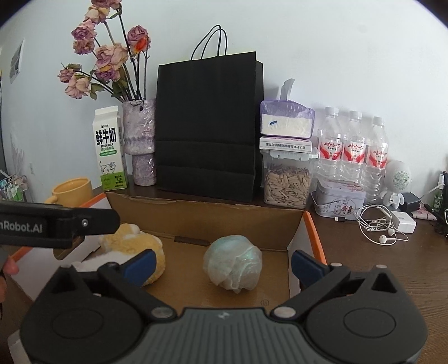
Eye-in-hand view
Suppose a fan blew on the plush from the side that faces away from the centre of the picture. Which way would it get pushed, left or right?
right
Where should a robot be, left or right of the plush, to push it away from the side edge of the picture it's nearest?
left
